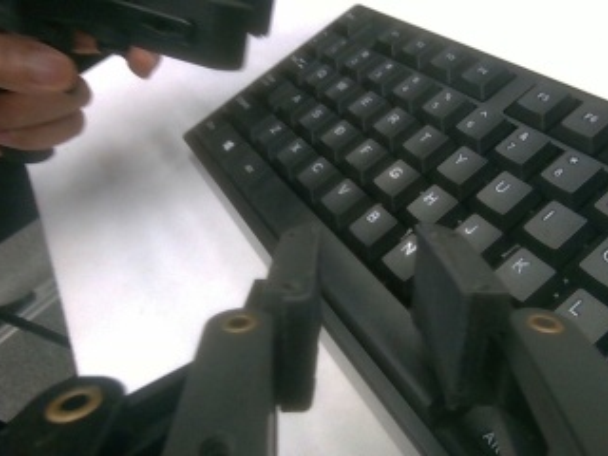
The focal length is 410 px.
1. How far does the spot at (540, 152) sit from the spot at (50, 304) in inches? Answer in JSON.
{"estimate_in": 52.7}
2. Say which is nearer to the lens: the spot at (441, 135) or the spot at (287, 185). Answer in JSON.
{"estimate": "spot at (441, 135)"}
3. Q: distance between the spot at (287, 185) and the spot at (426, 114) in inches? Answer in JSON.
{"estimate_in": 2.6}
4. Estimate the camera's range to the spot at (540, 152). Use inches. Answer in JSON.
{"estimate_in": 5.4}
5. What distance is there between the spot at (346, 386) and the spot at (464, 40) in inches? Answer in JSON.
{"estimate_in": 7.1}
